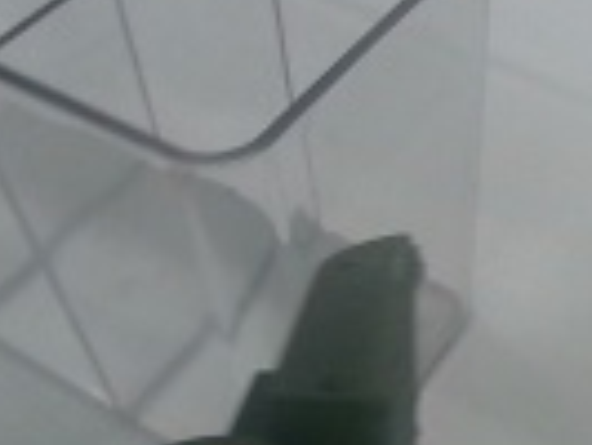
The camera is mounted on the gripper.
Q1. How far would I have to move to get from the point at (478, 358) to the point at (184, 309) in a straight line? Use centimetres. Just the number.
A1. 7.6

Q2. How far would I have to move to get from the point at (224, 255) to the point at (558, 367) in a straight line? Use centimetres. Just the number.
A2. 9.3

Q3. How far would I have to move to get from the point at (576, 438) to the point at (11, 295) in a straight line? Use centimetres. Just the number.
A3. 10.3

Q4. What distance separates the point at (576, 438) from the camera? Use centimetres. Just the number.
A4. 17.3

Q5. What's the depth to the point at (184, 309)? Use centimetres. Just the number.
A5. 13.4

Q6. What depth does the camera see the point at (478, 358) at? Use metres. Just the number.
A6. 0.188

